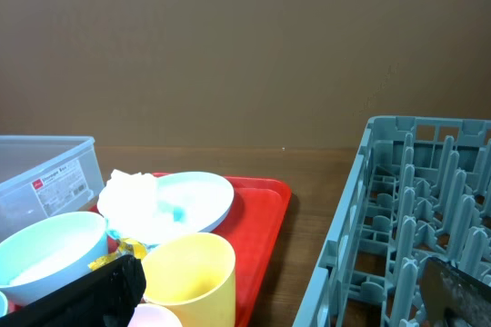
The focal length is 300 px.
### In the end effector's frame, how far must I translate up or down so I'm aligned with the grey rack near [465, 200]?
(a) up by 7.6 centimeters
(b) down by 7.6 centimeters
(b)

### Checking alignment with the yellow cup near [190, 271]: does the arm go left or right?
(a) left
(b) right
(a)

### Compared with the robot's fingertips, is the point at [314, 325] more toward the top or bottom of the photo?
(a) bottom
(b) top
(a)

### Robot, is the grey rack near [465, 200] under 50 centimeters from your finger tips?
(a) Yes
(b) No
(a)

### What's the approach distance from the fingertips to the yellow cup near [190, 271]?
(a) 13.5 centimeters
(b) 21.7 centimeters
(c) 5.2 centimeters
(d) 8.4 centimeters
(a)

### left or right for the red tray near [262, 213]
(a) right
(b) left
(b)

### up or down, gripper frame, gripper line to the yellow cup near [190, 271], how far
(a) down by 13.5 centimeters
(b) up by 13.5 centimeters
(a)

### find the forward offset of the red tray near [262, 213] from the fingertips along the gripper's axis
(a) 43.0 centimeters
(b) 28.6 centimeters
(b)

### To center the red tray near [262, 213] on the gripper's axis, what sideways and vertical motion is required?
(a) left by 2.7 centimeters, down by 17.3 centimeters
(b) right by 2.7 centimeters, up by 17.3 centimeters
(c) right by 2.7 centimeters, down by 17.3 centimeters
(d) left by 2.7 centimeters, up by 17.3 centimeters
(a)

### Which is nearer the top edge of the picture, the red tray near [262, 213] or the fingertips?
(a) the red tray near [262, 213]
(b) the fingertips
(a)

